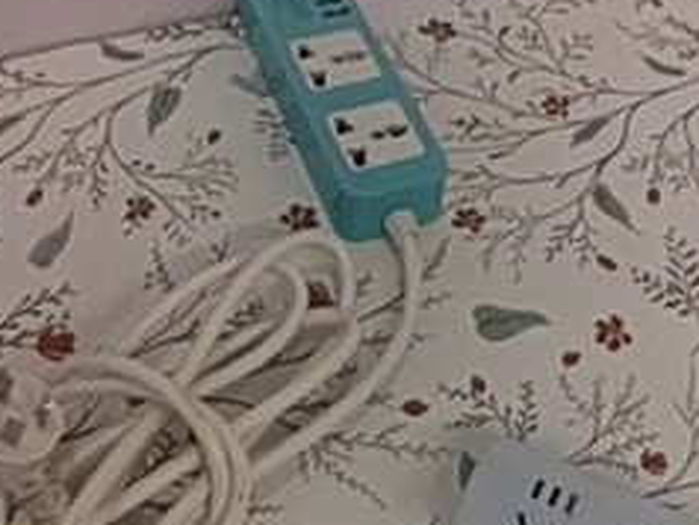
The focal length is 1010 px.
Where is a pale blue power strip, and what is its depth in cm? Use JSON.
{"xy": [370, 148], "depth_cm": 41.9}
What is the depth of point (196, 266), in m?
0.41
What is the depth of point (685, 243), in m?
0.46
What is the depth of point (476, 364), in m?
0.41
